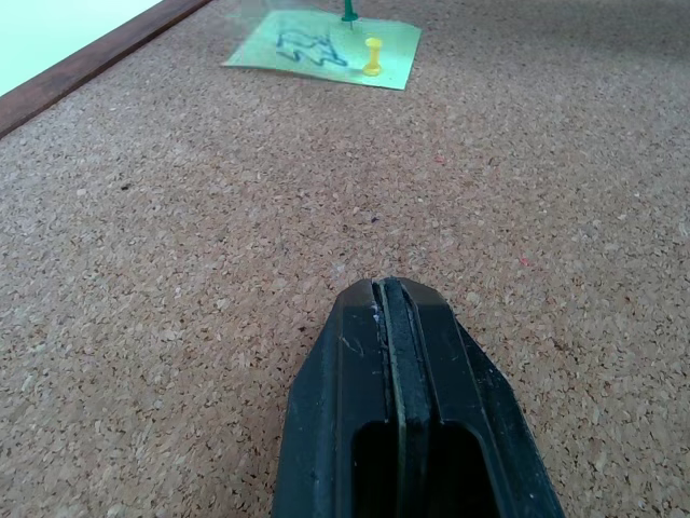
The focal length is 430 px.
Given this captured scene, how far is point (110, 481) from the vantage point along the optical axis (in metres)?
0.085

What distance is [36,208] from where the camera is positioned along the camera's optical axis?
13.0cm

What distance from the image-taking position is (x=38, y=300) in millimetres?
111

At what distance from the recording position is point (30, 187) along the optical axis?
0.135 meters

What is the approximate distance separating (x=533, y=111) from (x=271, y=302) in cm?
12.2

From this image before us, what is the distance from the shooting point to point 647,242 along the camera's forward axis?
121 mm

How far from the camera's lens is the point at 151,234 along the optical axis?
12.4 cm

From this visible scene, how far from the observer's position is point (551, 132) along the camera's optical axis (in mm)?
151

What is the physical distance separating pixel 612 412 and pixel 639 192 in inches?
3.02

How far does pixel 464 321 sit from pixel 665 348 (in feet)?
0.160

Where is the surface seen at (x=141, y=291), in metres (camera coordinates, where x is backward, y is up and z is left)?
(-0.112, -0.008, 0.053)

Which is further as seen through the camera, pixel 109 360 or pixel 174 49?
pixel 174 49

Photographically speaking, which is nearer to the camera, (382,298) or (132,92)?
(382,298)

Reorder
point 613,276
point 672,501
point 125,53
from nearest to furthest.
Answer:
point 672,501 < point 613,276 < point 125,53

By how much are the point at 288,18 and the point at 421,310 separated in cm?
18.1

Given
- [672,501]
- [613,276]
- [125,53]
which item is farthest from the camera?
[125,53]

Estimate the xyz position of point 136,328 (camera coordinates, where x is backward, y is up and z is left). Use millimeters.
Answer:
(-106, -17, 52)

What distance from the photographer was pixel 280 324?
106 millimetres

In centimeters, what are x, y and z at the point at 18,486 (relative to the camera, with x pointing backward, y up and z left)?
(-8.5, -4.5, 6.5)

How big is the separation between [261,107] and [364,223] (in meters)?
0.069

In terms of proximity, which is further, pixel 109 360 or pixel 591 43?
pixel 591 43

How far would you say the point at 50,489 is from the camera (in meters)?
0.085
